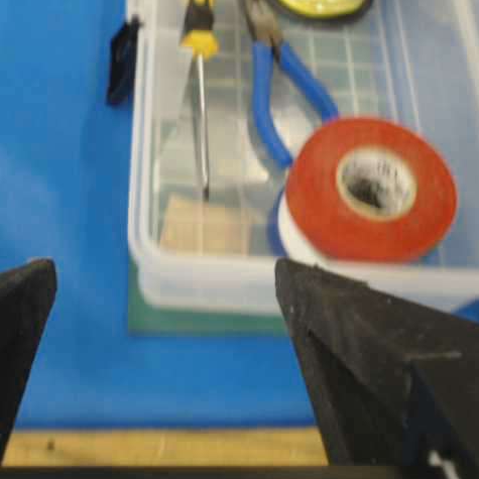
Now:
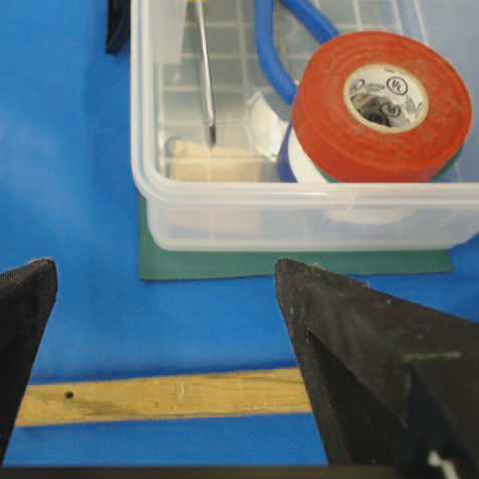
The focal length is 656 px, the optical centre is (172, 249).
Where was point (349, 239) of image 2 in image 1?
hidden
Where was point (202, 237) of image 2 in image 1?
[191, 297]
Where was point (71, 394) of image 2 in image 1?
[53, 445]
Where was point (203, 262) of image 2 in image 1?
[189, 319]
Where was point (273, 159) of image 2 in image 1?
[264, 224]
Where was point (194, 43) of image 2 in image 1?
[193, 101]
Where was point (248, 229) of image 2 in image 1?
[237, 293]
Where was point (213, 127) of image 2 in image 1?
[207, 187]
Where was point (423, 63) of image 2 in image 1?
[413, 152]
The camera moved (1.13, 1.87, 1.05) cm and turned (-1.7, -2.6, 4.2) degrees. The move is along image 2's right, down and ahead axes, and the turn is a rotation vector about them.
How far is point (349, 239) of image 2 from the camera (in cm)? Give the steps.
Match in image 1: hidden, so can't triangulate
Depth by eye ≈ 32.6 cm
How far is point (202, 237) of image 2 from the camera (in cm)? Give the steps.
Match in image 1: (191, 297)
Lens distortion: small
Without the rotation = (191, 297) rotated by (1.7, 2.6, -4.2) degrees = (224, 275)
Parallax in y = 275 - 237 = 38 px
Pixels from centre = 275 - 249 = 26 px
Depth = (focal length · move down - pixels from centre · move ahead) / parallax = (656 · 1.87 - 26 · 1.05) / 38 = (1226.72 - 27.3) / 38 = 1199.42 / 38 = 31.6 cm
